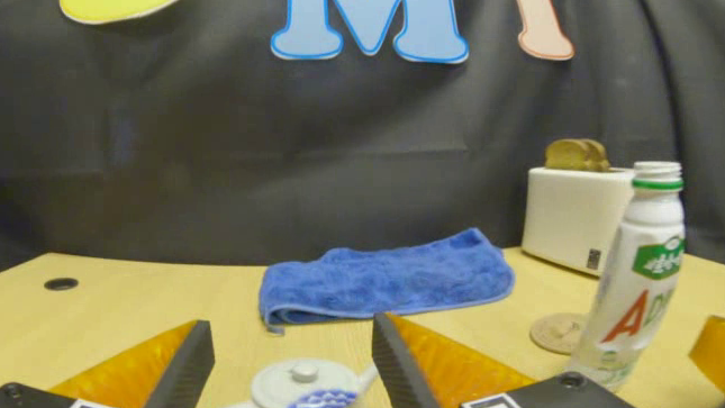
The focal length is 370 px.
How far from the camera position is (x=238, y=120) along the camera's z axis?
1.652ft

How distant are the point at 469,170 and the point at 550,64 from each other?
32.0 cm

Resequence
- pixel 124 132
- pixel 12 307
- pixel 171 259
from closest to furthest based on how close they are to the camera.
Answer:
pixel 12 307, pixel 124 132, pixel 171 259

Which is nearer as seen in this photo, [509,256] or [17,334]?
[17,334]

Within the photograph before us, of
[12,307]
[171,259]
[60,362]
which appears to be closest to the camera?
[60,362]

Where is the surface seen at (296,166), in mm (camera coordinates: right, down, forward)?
(-100, -63, 542)

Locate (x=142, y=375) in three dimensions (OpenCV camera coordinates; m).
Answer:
(-0.067, 0.068, 0.090)

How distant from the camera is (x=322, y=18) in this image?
494mm

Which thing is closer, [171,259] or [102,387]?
[102,387]

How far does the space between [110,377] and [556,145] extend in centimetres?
62.5

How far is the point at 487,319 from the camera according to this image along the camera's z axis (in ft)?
1.269

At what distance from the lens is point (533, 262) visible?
0.570m

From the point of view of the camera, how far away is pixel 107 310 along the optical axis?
0.343 metres

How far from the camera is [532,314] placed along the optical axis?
383 mm

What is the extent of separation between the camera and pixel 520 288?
46.6 centimetres

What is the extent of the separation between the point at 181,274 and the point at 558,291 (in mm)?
551

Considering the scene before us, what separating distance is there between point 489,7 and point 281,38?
0.405 meters

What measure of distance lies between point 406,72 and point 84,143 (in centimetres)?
53.7

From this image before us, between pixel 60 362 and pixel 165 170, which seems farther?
pixel 165 170

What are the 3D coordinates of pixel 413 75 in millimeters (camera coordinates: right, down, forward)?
(88, -230, 551)

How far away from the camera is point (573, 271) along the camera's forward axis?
49.9cm

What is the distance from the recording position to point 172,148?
488 mm

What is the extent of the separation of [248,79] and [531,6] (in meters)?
0.599
